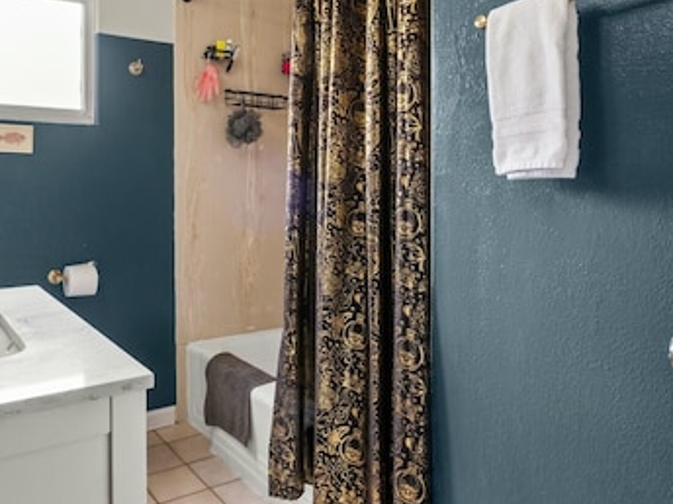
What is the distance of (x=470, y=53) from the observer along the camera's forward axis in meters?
1.27

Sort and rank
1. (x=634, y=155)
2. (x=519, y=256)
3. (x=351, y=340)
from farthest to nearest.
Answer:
(x=351, y=340)
(x=519, y=256)
(x=634, y=155)

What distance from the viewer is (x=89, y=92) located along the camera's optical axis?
7.40 ft

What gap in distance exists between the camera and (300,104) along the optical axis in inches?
70.4

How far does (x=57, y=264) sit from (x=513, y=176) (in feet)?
6.36

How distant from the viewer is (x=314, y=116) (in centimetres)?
181

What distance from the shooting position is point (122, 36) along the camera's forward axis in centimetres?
229

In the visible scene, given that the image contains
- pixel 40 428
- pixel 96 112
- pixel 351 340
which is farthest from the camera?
pixel 96 112

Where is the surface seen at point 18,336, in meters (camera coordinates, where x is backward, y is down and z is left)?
(-1.00, 0.17, 0.64)

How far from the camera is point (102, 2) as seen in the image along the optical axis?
2.21 meters

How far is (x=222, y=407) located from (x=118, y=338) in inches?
23.5

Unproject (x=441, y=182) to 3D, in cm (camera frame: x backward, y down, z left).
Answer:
(-137, -18, -24)

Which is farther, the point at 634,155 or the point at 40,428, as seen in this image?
the point at 634,155

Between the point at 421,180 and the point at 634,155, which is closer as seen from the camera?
the point at 634,155

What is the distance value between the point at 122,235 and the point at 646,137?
2.09 meters

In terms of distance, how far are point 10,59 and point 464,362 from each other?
2163 mm

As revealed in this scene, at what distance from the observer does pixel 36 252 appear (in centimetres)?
216

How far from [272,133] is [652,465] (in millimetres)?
2293

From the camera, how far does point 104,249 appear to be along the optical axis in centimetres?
237

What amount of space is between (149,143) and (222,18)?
785mm

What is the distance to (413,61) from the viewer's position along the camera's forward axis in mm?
1397

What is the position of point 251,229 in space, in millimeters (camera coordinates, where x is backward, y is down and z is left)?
(-2884, -129, 479)

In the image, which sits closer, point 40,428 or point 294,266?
point 40,428
